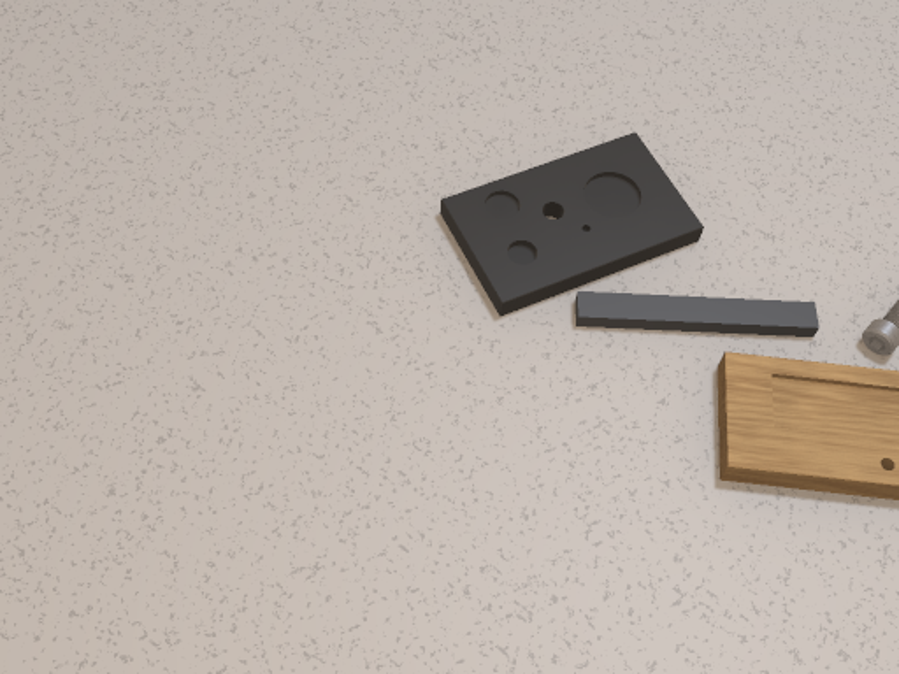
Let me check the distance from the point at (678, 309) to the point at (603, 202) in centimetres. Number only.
8.1
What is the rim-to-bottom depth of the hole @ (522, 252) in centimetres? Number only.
0.5
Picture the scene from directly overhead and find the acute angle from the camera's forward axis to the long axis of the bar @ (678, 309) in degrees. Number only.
87
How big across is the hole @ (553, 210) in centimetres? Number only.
1.3
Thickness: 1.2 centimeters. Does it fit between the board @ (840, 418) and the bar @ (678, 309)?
yes
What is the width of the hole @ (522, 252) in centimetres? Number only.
1.7
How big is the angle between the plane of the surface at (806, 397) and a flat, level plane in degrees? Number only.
0
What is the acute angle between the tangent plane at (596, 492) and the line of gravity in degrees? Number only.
90
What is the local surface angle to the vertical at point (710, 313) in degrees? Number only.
88
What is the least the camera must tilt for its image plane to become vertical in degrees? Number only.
58
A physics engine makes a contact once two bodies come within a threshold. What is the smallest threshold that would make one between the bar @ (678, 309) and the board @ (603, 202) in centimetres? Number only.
0.7
